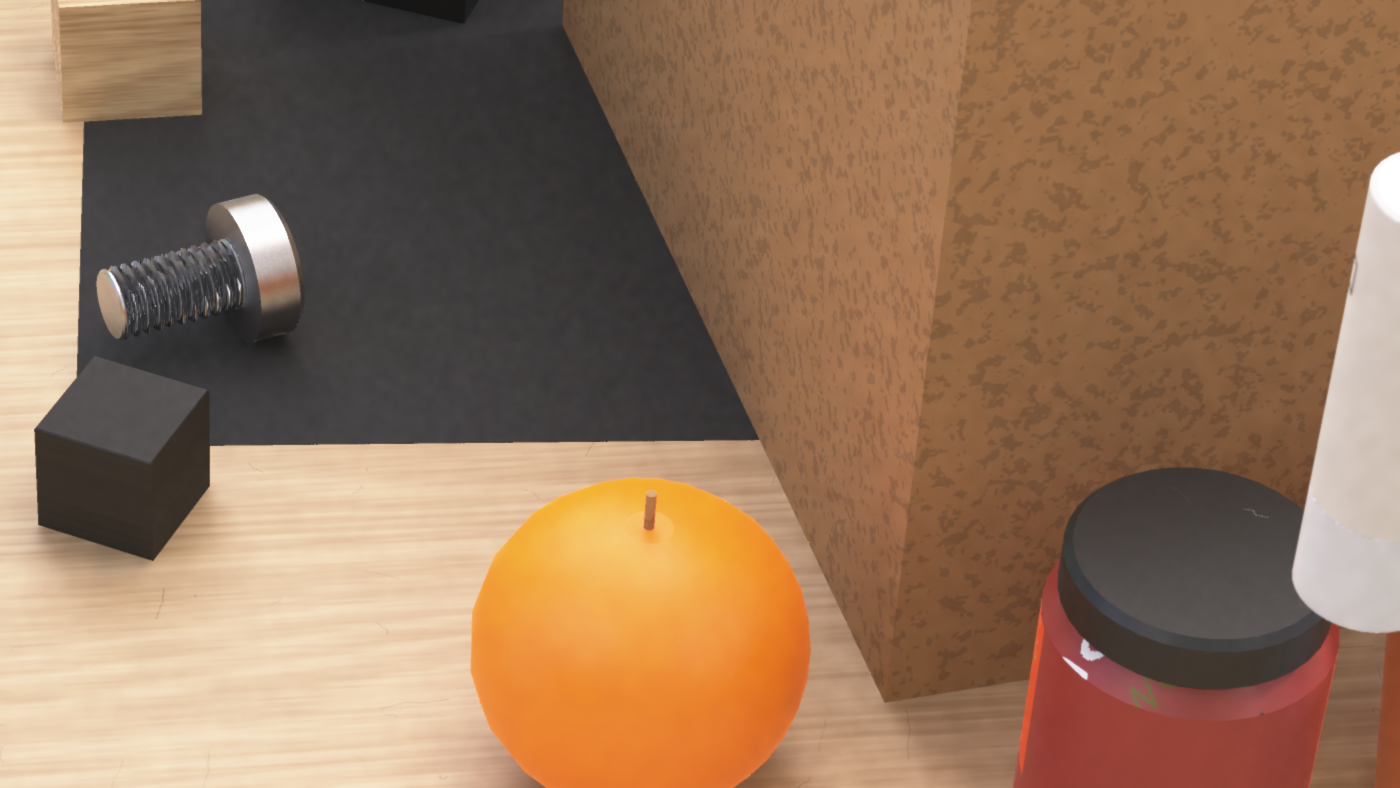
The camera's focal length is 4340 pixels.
Input: Estimate the camera's range to the block at column 122, row 457.
Output: About 1074 mm.
Input: distance camera the jar at column 1177, row 642
Output: About 947 mm.
Input: Of the two, point column 1185, row 192 and the bolt at column 213, row 278, which is closest to the camera?
Output: Point column 1185, row 192.
Input: Is the camera more than 540 mm away from point column 1342, row 220?
Output: Yes.
Input: How far from the bolt at column 213, row 278 is the jar at column 1177, row 642?
Output: About 315 mm.
Input: Find the real distance, not the image one, between point column 1185, row 192 and the block at column 122, row 457.
Output: About 274 mm.
Input: What is the Euclidean distance between point column 862, row 577 and point column 1147, row 655?
Output: About 134 mm.
Input: Point column 1059, row 674: less than 500 mm from camera?
Output: No.
